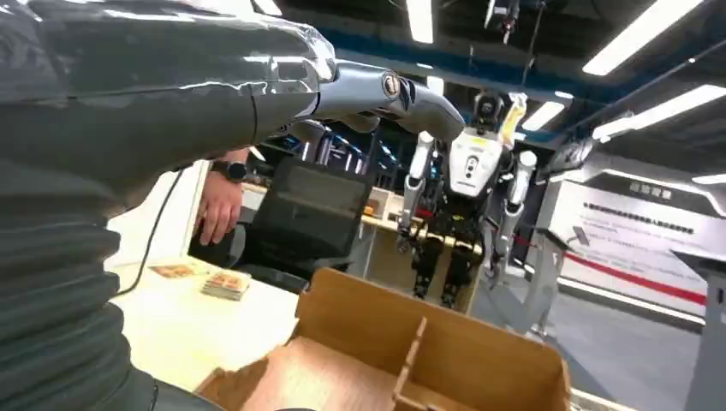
what is distance of the point at <328, 329> to the camera
Answer in millimetres.
303

Can you tell how far the point at <346, 294> is from the camera, in millimetres?
296

At what distance from the camera does the point at <328, 284> appear, in millimetres?
300

Q: distance between the point at <328, 329> and the point at <346, 294>, in millimetres?
34

